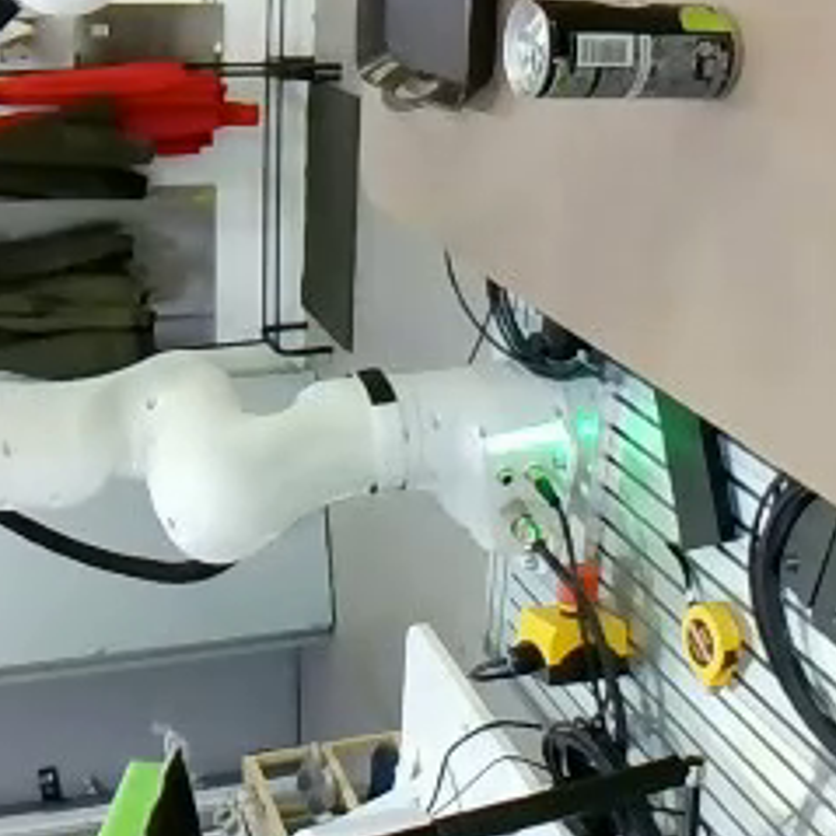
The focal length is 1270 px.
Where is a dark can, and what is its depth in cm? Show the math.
Position in the image: (568, 47)
Edges: (622, 5), (622, 96)
Span in pixels = 96 − 5 = 91 px
Real span ≈ 4.7 cm
Depth = focal length × real span / span in pixels = 1270 × 4.7 / 91 = 65.6 cm
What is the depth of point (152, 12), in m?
3.98
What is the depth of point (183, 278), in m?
4.30
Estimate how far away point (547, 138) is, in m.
0.87
